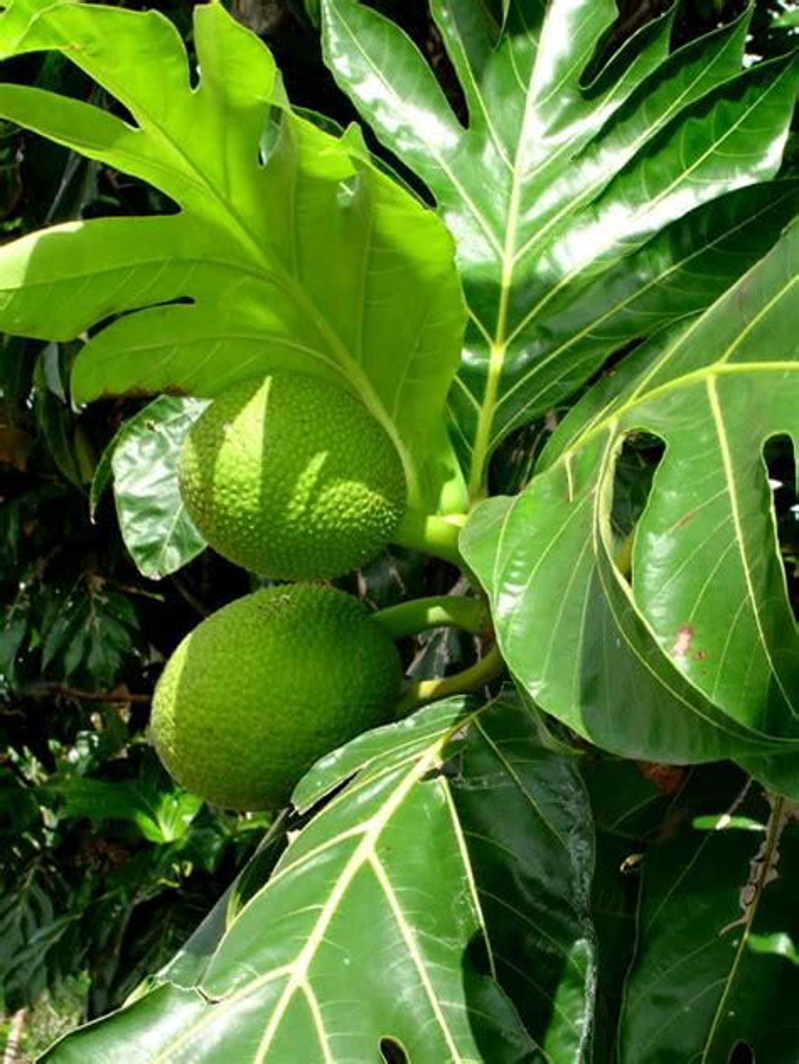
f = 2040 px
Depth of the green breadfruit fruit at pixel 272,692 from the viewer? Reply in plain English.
Somewhere near 1.14 metres.
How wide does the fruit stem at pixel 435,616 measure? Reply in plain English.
Close to 0.02 metres.
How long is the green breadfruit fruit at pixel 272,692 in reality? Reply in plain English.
That's around 0.15 metres.
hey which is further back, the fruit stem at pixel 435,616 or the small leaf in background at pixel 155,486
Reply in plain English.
Looks like the small leaf in background.
